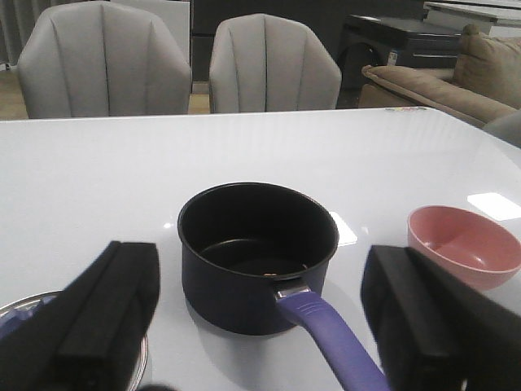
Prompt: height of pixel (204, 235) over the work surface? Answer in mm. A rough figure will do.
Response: 24 millimetres

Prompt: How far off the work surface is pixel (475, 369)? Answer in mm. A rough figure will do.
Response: 269 millimetres

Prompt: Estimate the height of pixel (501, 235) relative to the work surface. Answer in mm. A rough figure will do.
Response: 51 millimetres

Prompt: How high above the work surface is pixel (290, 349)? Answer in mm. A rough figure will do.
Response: 0 millimetres

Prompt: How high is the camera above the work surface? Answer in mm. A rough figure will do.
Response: 330 millimetres

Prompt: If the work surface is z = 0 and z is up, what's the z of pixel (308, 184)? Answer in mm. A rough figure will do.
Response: 0 millimetres

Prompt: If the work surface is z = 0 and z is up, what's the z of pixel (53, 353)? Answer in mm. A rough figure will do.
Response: 267 millimetres

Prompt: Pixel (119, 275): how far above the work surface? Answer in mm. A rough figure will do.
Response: 263 millimetres

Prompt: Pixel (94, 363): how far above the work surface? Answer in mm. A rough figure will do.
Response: 264 millimetres

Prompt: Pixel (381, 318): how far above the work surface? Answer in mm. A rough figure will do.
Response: 258 millimetres

